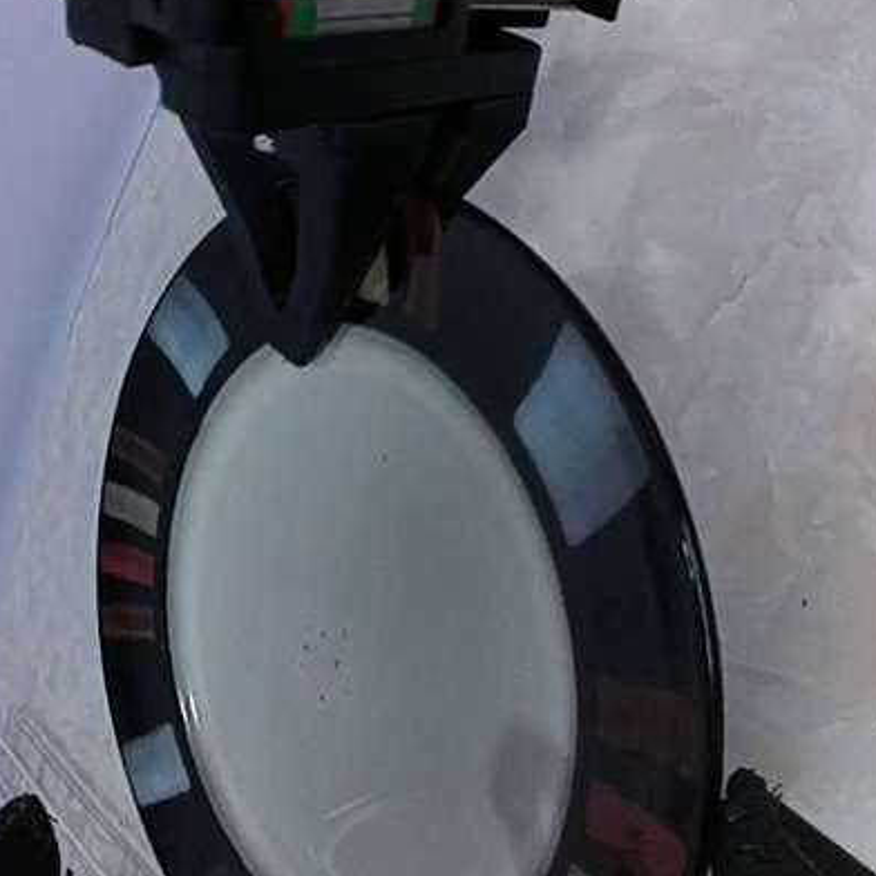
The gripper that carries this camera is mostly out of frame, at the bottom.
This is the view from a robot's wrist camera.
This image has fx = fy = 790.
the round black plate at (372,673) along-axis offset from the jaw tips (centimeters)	8
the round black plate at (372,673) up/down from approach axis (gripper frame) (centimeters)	4 down
